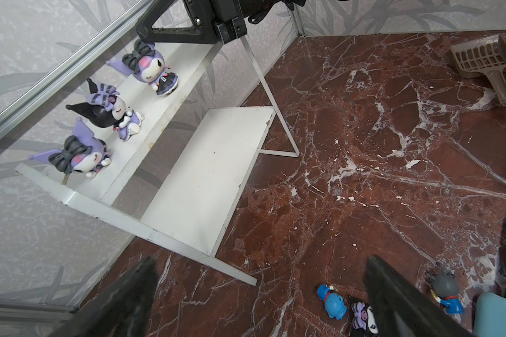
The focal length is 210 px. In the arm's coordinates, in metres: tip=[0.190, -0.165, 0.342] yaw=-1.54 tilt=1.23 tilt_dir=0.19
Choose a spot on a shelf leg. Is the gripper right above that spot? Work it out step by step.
Shelf leg: pixel (254, 60)
Where the gripper would land: (350, 325)
Gap right in the image ≈ -0.036 m
Gap up in the image ≈ 0.319 m
Image right, in the arm's axes = (cos(yaw), sin(yaw)) = (cos(-1.54), sin(-1.54)) = (0.031, -1.000)
Image up, in the arm's axes = (-sin(yaw), cos(yaw)) = (1.000, 0.031)
Move = gap right * image right + gap up * image up = -0.036 * (0.031, -1.000) + 0.319 * (1.000, 0.031) = (0.318, 0.046) m
Target = tip + move = (0.190, -0.165) + (0.318, 0.046) = (0.508, -0.119) m
Distance to move = sqrt(0.318^2 + 0.046^2) = 0.321 m
Lined up (within 0.02 m)? 0.321 >= 0.02, so no
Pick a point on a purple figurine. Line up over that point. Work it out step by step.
Purple figurine: pixel (142, 63)
Where the gripper would land: (350, 325)
Gap right in the image ≈ -0.116 m
Gap up in the image ≈ 0.190 m
Image right, in the arm's axes = (cos(yaw), sin(yaw)) = (cos(-1.54), sin(-1.54)) = (0.031, -1.000)
Image up, in the arm's axes = (-sin(yaw), cos(yaw)) = (1.000, 0.031)
Move = gap right * image right + gap up * image up = -0.116 * (0.031, -1.000) + 0.190 * (1.000, 0.031) = (0.186, 0.122) m
Target = tip + move = (0.190, -0.165) + (0.186, 0.122) = (0.376, -0.043) m
Distance to move = sqrt(0.186^2 + 0.122^2) = 0.222 m
Lined up to begin with (within 0.02 m)? 0.222 >= 0.02, so no
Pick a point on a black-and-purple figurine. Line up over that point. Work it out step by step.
Black-and-purple figurine: pixel (104, 109)
Where the gripper would land: (350, 325)
Gap right in the image ≈ -0.150 m
Gap up in the image ≈ 0.142 m
Image right, in the arm's axes = (cos(yaw), sin(yaw)) = (cos(-1.54), sin(-1.54)) = (0.031, -1.000)
Image up, in the arm's axes = (-sin(yaw), cos(yaw)) = (1.000, 0.031)
Move = gap right * image right + gap up * image up = -0.150 * (0.031, -1.000) + 0.142 * (1.000, 0.031) = (0.137, 0.154) m
Target = tip + move = (0.190, -0.165) + (0.137, 0.154) = (0.327, -0.011) m
Distance to move = sqrt(0.137^2 + 0.154^2) = 0.206 m
Lined up to begin with (within 0.02 m)? 0.206 >= 0.02, so no
